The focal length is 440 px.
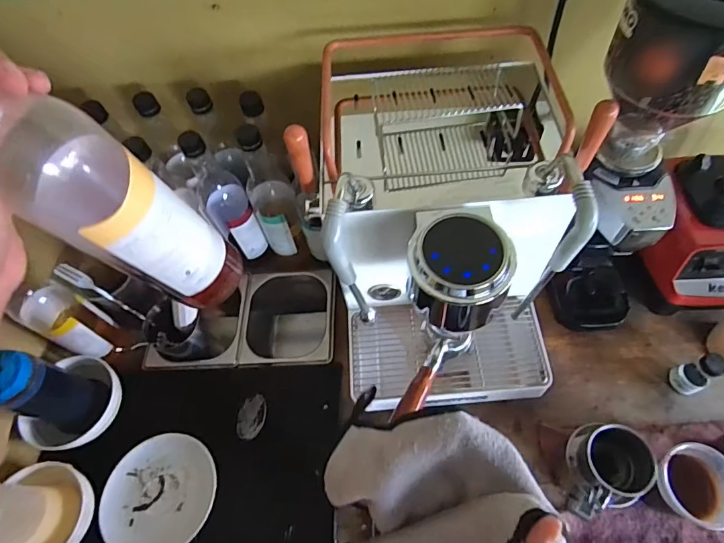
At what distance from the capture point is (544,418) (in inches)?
25.45

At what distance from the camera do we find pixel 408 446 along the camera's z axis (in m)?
0.30

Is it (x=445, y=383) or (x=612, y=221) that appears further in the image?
(x=445, y=383)

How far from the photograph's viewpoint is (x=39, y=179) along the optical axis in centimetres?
29.1

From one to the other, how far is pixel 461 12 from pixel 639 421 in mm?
634

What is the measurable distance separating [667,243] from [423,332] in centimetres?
39.7

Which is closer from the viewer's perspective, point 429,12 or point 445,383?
point 429,12

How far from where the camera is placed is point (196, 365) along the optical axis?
734mm

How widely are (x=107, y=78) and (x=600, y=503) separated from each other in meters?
0.84

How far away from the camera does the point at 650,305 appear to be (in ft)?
2.26

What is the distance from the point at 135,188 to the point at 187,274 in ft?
0.28

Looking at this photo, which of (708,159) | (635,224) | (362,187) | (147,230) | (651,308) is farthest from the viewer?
(651,308)

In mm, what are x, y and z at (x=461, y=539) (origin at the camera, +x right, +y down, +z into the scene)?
(65, 172, 290)

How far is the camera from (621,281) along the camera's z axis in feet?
2.21

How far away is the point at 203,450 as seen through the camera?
2.167ft

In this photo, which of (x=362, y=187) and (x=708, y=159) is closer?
(x=362, y=187)

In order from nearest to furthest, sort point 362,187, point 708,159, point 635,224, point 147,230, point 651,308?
point 147,230
point 362,187
point 635,224
point 708,159
point 651,308

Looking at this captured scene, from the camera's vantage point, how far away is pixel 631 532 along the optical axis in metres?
0.57

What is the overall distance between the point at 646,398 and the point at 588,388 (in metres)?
0.09

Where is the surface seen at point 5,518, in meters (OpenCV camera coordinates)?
(-0.388, 0.269, 0.520)

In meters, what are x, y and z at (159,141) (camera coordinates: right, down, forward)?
(-0.327, -0.212, 0.727)

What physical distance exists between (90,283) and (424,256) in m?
0.50

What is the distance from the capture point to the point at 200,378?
718 mm
